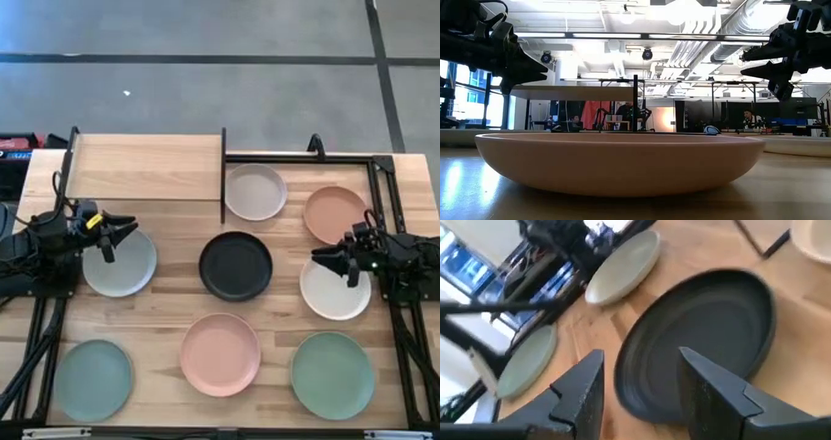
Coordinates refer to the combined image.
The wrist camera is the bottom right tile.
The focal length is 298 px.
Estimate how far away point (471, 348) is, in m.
0.746
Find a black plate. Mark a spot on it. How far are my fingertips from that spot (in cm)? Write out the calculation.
Where the fingertips would meet: pixel (642, 360), depth ≈ 10.9 cm
Black plate: pixel (703, 342), depth ≈ 32.7 cm
Forward = object depth − fingertip depth = 32.7 − 10.9 = 21.8 cm
Right of the fingertips ≈ 8.9 cm
Down from the fingertips ≈ 1.8 cm
Distance = √(forward² + right² + down²) = √(21.8² + 8.9² + 1.8²) = 23.6 cm
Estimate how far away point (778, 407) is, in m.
0.064
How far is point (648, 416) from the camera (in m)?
0.287
